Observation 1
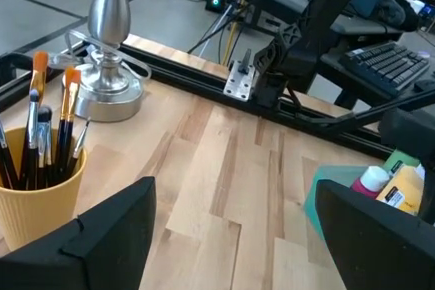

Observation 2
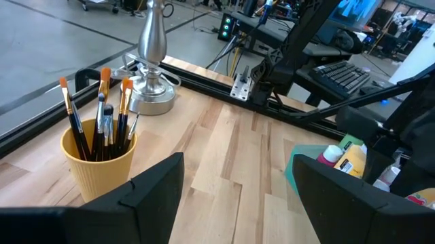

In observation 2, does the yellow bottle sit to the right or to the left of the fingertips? right
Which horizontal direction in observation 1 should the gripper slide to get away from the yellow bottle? left
